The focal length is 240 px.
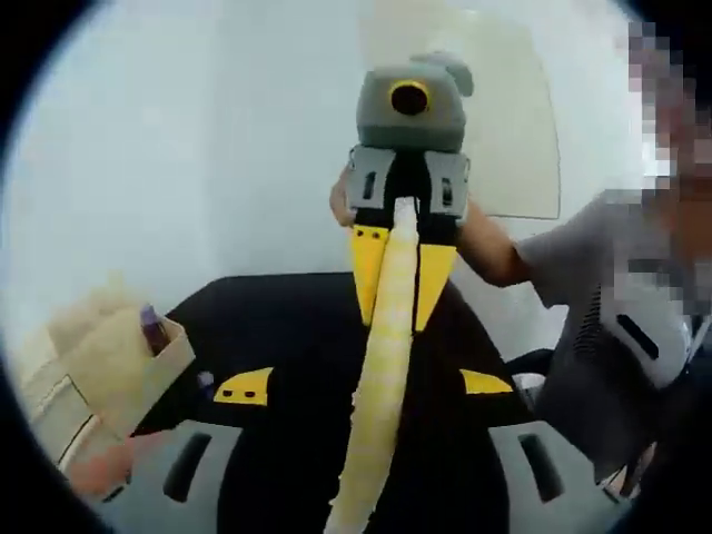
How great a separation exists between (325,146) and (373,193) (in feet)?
1.60

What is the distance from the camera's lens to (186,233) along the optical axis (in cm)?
53.0

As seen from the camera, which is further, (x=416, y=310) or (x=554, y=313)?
(x=554, y=313)

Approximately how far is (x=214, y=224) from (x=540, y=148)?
102.6 cm

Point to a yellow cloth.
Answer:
(385,379)

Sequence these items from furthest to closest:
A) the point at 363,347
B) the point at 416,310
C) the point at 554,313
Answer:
the point at 554,313, the point at 363,347, the point at 416,310

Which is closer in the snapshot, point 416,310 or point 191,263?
point 416,310

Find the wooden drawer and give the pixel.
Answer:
(111, 356)

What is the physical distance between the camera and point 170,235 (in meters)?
0.47

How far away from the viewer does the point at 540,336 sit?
68.1 cm

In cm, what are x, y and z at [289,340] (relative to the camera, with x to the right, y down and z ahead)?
(-11.6, 11.7, 35.5)

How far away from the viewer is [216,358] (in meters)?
0.30

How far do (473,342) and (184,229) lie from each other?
73.4 cm

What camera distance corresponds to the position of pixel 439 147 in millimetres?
142

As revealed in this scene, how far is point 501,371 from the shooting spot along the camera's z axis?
0.25m

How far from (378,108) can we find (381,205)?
63 mm

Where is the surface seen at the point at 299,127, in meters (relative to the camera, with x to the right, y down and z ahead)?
(-0.162, -0.367, 0.521)

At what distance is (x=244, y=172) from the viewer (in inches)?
22.33

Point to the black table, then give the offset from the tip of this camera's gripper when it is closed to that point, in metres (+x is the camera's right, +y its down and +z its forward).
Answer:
[289,323], offset (-0.128, 0.050, 0.283)

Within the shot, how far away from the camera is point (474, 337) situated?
328 mm
